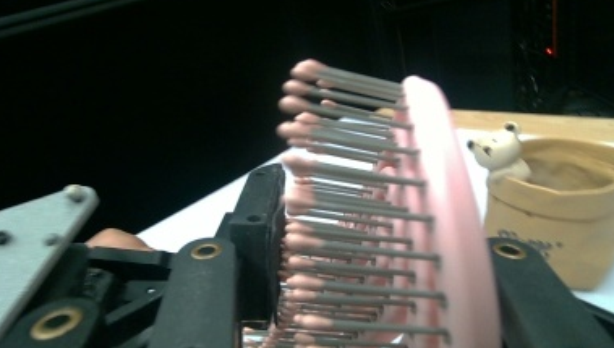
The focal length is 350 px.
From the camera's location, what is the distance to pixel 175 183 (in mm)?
1151

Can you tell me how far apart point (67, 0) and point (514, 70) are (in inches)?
60.89

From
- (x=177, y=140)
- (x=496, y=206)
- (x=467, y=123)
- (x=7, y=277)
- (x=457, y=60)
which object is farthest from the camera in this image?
(x=457, y=60)

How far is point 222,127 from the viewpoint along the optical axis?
120.5 cm

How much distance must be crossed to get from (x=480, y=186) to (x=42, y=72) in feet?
3.460

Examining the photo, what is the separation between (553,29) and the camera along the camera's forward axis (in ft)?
5.324

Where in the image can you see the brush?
(447,219)

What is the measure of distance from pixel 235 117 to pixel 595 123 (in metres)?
1.012

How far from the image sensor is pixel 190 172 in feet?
3.843

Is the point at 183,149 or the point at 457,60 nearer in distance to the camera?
the point at 183,149

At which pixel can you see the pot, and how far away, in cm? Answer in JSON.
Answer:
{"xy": [566, 211], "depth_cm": 19.7}

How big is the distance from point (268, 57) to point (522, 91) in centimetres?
110.1

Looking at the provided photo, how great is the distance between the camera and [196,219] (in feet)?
1.551

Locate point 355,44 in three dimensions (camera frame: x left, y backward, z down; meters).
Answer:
(-0.199, -1.429, -0.530)

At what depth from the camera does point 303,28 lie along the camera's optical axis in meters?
1.298

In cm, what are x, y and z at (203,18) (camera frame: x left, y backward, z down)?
(32.4, -109.4, -48.8)

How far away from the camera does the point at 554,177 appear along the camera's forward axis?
0.820 ft

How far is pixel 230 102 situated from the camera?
47.32 inches

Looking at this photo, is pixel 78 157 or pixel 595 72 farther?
pixel 595 72
